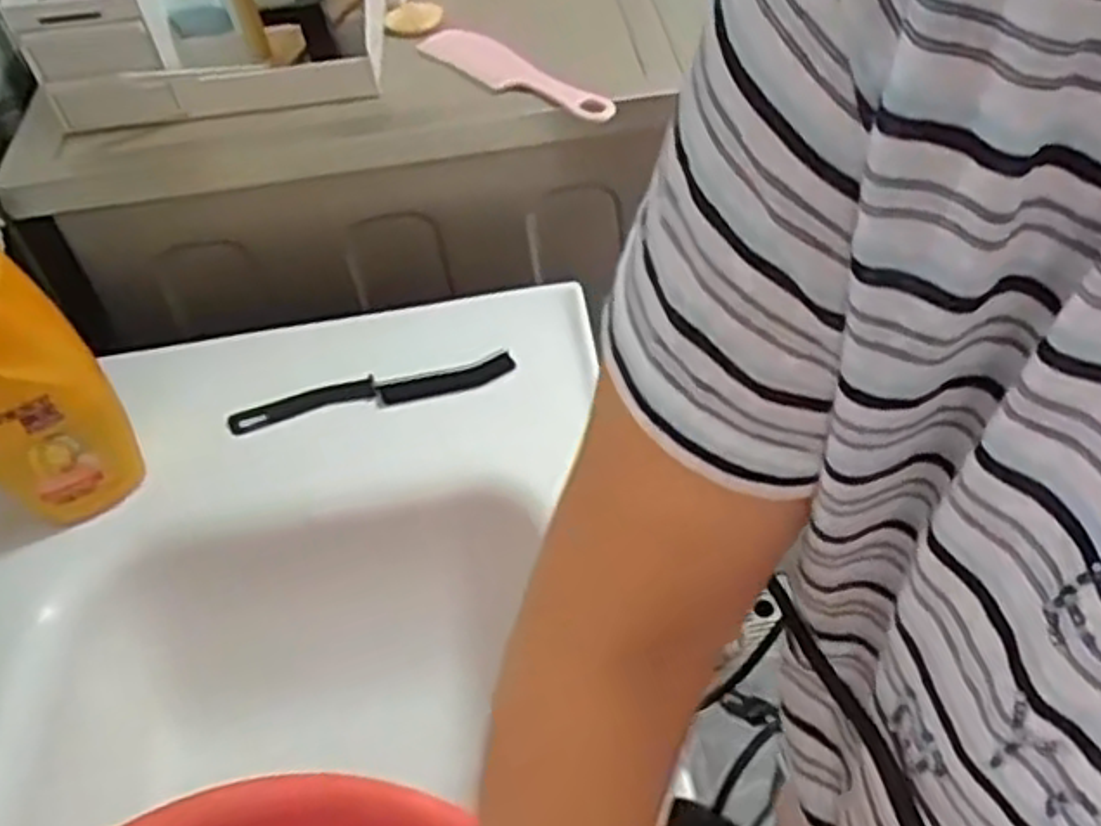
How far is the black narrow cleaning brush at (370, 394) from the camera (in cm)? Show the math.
Opposite edges: (227, 420), (516, 365)
Actual size across the line of sight ≈ 21.7 cm
Size in the image = √((516 - 227)² + (420 - 365)²) = 294 px
Focal length ≈ 1010 px
Depth = focal length × actual size / size in the image = 1010 × 21.7 / 294 = 74.5 cm
